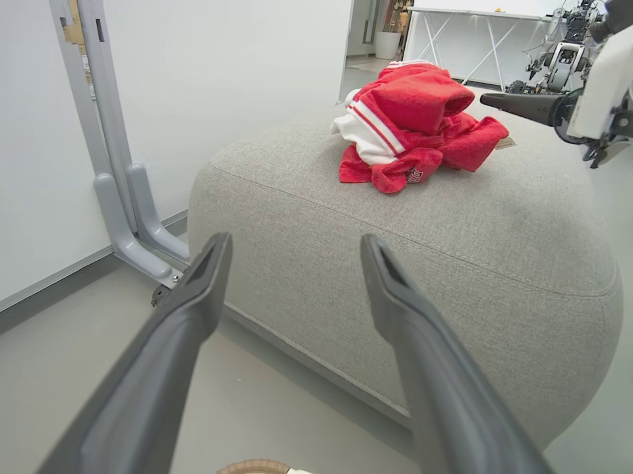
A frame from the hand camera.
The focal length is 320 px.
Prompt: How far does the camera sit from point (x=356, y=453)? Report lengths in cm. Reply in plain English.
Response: The depth of point (x=356, y=453) is 47.1 cm.

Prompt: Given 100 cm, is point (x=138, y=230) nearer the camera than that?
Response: yep

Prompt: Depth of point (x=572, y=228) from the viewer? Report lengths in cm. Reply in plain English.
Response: Seen from the camera, point (x=572, y=228) lies at a depth of 35.6 cm.

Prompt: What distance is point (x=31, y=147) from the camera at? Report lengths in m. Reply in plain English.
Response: Relative to the camera, point (x=31, y=147) sits at a depth of 0.464 m.

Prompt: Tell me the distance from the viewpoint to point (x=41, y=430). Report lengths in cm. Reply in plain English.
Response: In this image, the depth of point (x=41, y=430) is roughly 42.0 cm.

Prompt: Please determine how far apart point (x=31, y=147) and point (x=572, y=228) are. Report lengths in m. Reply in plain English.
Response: The distance separating point (x=31, y=147) and point (x=572, y=228) is roughly 0.744 m.

